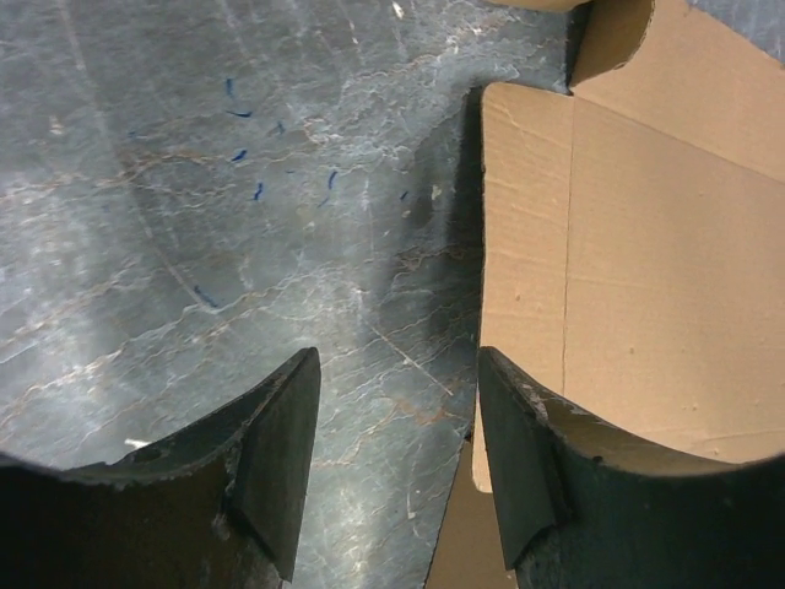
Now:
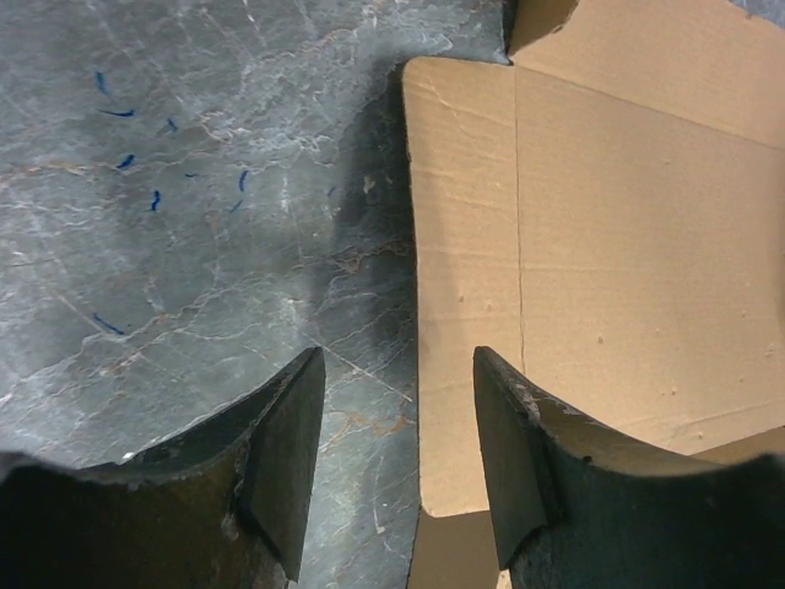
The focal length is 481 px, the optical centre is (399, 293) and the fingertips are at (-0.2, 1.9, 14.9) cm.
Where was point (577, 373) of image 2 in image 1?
[609, 379]
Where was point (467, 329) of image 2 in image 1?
[520, 326]
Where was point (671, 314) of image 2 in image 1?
[696, 335]
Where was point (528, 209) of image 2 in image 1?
[576, 224]
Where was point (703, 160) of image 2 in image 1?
[733, 195]
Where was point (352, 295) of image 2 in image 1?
[411, 290]
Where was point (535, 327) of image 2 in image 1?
[576, 331]
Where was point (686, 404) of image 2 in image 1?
[705, 420]
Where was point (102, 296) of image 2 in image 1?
[204, 271]
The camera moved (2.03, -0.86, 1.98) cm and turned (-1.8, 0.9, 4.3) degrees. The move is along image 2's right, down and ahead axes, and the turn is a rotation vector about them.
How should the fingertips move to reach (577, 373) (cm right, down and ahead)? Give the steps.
Match in image 1: (609, 379)
Lens distortion: small
Corrected for the turn = (609, 379) rotated by (1.8, -0.9, -4.3) degrees = (604, 347)
Parallax in x = 604 - 577 = 27 px
Pixels from centre = 604 - 399 = 205 px
Depth = (focal length · move right - pixels from centre · move ahead) / parallax = (481 · 2.03 - 205 · 1.98) / 27 = (976.43 - 405.9) / 27 = 570.53 / 27 = 21.1 cm
Right of the camera = (x - centre x) · depth / focal length = (577 - 399) · 21.1 / 481 = 7.8 cm
Down from the camera = (y - centre y) · depth / focal length = (373 - 293) · 21.1 / 481 = 3.5 cm
From the fingertips = (right, down, depth) - fingertips = (7.8, 3.5, 21.1) - (-0.2, 1.9, 14.9) = (8.0, 1.6, 6.2) cm
Is that point where the fingertips would close? no
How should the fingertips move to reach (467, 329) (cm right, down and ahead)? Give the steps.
Match in image 1: (520, 326)
Lens distortion: small
Corrected for the turn = (520, 326) rotated by (1.8, -0.9, -4.3) degrees = (513, 302)
Parallax in x = 513 - 467 = 46 px
Pixels from centre = 513 - 399 = 114 px
Depth = (focal length · move right - pixels from centre · move ahead) / parallax = (481 · 2.03 - 114 · 1.98) / 46 = (976.43 - 225.72) / 46 = 750.71 / 46 = 16.3 cm
Right of the camera = (x - centre x) · depth / focal length = (467 - 399) · 16.3 / 481 = 2.3 cm
Down from the camera = (y - centre y) · depth / focal length = (329 - 293) · 16.3 / 481 = 1.2 cm
From the fingertips = (right, down, depth) - fingertips = (2.3, 1.2, 16.3) - (-0.2, 1.9, 14.9) = (2.5, -0.7, 1.4) cm
Is that point where the fingertips would close? maybe
